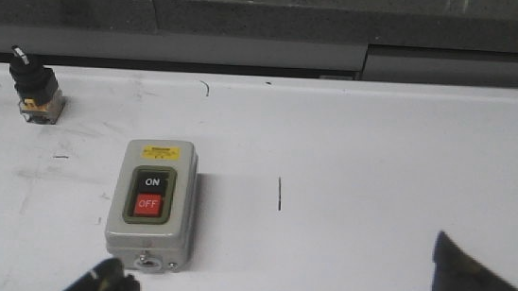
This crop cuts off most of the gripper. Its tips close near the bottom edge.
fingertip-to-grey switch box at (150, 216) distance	24.2 cm
